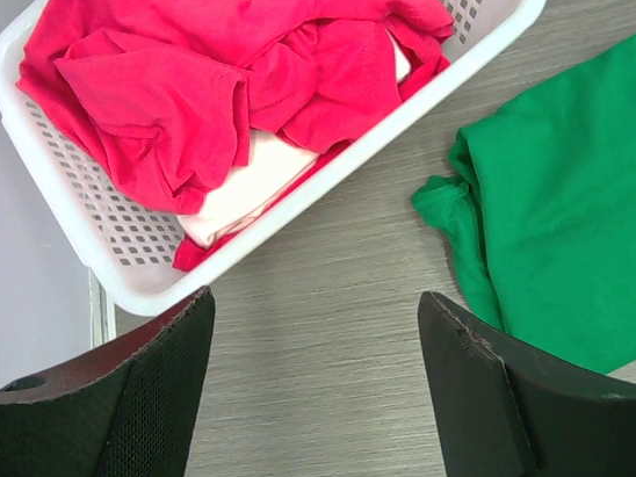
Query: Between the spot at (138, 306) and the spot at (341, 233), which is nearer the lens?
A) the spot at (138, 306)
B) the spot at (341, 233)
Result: A) the spot at (138, 306)
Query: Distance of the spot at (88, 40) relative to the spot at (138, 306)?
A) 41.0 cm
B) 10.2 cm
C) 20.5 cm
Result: C) 20.5 cm
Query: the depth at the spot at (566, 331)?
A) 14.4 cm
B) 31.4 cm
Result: B) 31.4 cm
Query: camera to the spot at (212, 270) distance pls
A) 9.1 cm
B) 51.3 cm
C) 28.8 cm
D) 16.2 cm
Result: C) 28.8 cm
